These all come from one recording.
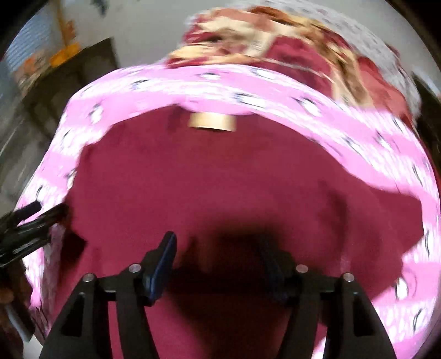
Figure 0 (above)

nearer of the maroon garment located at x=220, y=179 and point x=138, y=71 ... The maroon garment located at x=220, y=179.
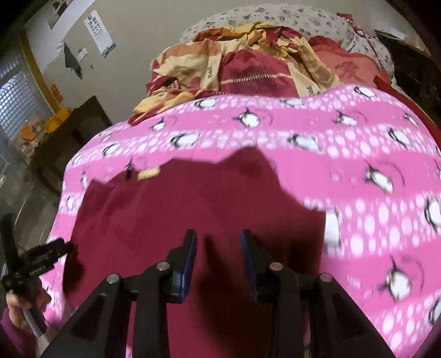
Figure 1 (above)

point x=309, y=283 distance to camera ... 2.6 inches.
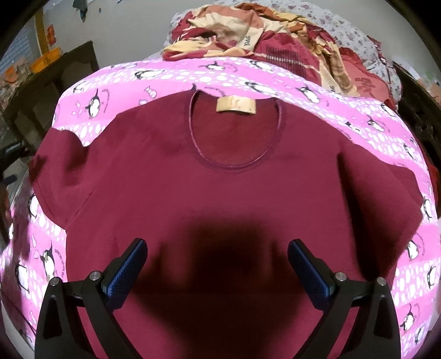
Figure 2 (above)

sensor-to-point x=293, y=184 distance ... 6.3 inches.
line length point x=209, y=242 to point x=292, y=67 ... 24.9 inches.
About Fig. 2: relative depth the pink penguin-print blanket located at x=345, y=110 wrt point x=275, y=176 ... 3.5 inches.
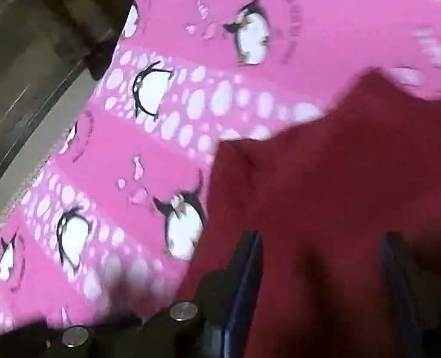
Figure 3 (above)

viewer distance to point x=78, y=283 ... 10.8 inches.
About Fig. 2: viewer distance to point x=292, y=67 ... 17.5 inches.
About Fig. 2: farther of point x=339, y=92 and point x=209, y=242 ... Point x=339, y=92.
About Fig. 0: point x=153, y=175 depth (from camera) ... 7.6 inches.
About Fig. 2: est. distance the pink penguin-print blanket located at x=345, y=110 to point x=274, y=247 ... 13.0 inches.
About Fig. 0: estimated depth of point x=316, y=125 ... 8.5 inches.
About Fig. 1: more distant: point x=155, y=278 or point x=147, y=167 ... Point x=147, y=167.
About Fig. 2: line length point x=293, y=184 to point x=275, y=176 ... 0.8 inches.
